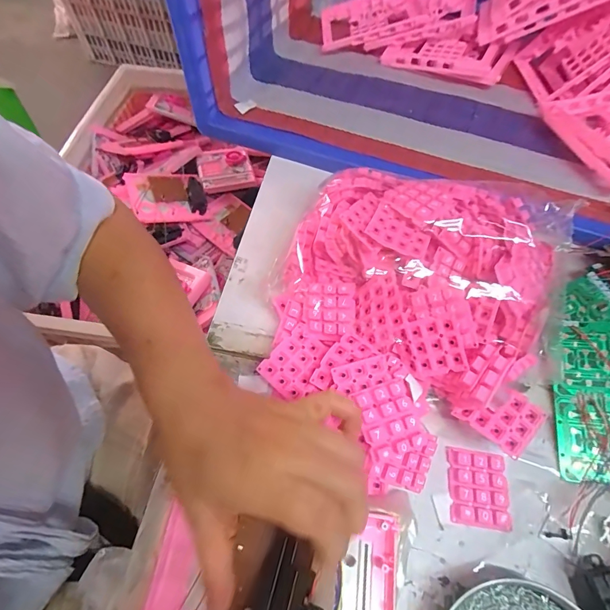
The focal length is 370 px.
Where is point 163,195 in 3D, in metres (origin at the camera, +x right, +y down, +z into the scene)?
(-0.317, -0.247, 0.832)

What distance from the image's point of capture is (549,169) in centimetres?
48.7

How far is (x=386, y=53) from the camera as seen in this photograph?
59.8 cm

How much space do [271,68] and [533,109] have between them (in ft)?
1.326

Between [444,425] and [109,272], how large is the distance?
1.073 ft

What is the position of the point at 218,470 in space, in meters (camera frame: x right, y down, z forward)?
(-0.048, 0.092, 0.207)

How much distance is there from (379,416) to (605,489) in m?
0.203

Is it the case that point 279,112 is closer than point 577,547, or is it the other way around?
point 577,547

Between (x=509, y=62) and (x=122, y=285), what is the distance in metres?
0.664

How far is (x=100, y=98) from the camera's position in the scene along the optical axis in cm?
105.9

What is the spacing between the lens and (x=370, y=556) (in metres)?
0.267

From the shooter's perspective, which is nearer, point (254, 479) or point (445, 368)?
point (254, 479)

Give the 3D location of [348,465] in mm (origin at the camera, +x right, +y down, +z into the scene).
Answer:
(25, 91, 211)

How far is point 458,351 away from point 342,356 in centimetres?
9.9

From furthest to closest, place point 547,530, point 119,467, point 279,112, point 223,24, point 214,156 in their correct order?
point 214,156 > point 279,112 > point 223,24 > point 119,467 > point 547,530

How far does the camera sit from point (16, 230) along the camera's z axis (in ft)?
0.753

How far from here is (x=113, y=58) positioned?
1801 mm

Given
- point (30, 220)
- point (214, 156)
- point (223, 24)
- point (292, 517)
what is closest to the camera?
point (292, 517)

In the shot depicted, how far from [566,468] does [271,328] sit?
295mm

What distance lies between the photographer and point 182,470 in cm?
21.6

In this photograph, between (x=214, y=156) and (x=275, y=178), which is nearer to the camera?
(x=275, y=178)

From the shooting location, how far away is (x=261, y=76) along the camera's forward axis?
1.877ft

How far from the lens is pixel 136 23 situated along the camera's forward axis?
1629mm
